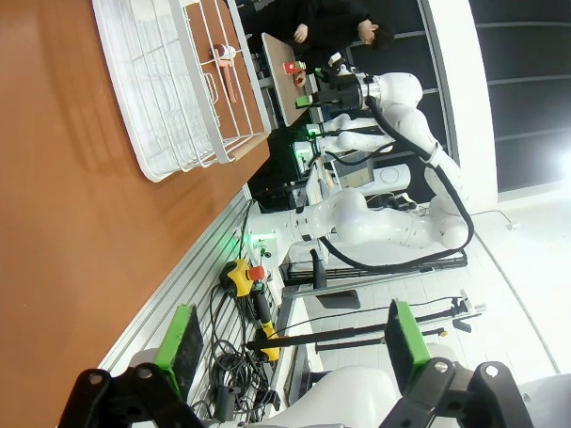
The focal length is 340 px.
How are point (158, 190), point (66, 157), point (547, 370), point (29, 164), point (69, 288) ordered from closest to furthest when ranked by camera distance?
point (29, 164) → point (69, 288) → point (66, 157) → point (158, 190) → point (547, 370)

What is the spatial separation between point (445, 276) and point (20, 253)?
3578 millimetres

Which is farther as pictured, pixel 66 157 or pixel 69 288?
pixel 66 157

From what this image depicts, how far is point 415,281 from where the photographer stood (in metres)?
3.322

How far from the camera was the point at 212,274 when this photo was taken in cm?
82.1

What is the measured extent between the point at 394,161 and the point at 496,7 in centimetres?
234.2

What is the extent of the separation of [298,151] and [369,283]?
5.929 ft

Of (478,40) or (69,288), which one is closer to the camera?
(69,288)

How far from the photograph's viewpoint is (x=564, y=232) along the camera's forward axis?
2906mm

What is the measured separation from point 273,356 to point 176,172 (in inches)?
26.48

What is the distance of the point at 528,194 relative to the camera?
3692mm

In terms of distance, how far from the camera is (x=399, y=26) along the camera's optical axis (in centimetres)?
316.3

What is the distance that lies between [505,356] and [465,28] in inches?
128.74

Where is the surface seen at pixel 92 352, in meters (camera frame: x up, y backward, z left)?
(-0.151, -0.313, 0.213)

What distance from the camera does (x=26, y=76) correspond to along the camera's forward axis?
27.7 cm

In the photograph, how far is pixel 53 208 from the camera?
1.003ft

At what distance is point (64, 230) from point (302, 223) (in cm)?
80.9

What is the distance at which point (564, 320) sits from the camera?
2088mm

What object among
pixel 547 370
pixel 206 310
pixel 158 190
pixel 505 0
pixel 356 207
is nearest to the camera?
pixel 158 190

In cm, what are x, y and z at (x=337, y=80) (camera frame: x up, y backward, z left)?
(34.3, -82.3, -13.2)

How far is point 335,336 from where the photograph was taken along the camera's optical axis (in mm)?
807

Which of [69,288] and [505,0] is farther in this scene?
[505,0]

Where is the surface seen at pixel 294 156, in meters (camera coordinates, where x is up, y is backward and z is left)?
(0.352, -2.074, -0.057)
